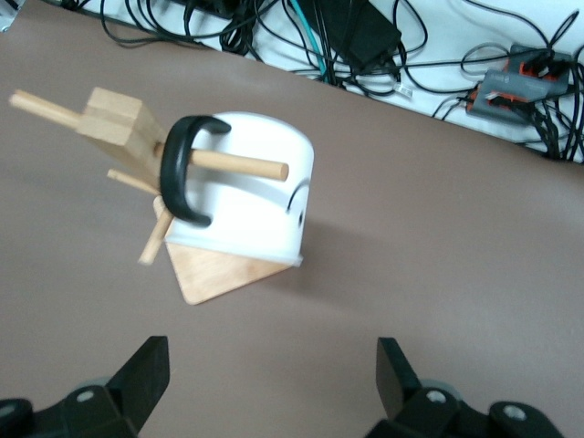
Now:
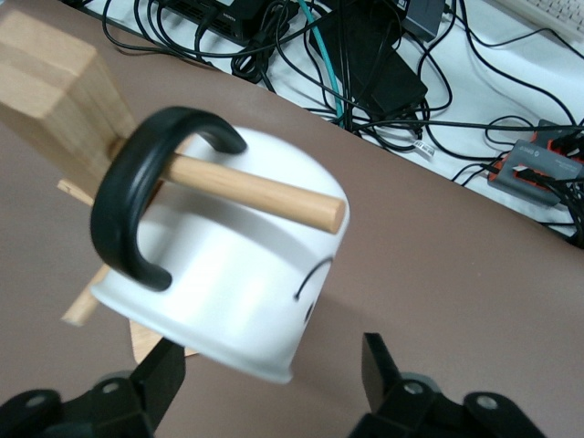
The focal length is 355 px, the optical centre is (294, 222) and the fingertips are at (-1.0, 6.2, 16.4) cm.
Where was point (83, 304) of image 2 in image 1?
[152, 246]
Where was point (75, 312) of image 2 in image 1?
[147, 253]
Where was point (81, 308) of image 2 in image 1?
[151, 249]
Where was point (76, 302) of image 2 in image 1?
[147, 246]
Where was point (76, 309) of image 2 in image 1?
[148, 251]
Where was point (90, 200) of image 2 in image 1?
[143, 183]
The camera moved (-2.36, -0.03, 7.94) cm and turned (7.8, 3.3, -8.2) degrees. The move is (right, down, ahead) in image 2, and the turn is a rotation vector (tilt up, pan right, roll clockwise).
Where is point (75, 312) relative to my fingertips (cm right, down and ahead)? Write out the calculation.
In image 1: (147, 253)
Lens distortion: small
With the camera's turn undone = (147, 253) rotated by (-7.8, -3.3, 8.2) degrees = (113, 280)
Disparity in x = 113 - 75 = 38 px
Pixels from centre = 113 - 294 = -181 px
Depth = (focal length · move right - pixels from centre · move ahead) / disparity = (355 · (-2.36) - (-181) · 7.94) / 38 = (-837.8 - (-1437.14)) / 38 = 599.34 / 38 = 15.8 cm
Right of the camera ≈ -9.9 cm
Down from the camera ≈ 4.0 cm
From the fingertips = (right, down, depth) - fingertips = (-9.9, 4.0, 15.8) - (-1.0, 6.2, 16.4) = (-8.9, -2.2, -0.6) cm
Is that point where the fingertips would close? no
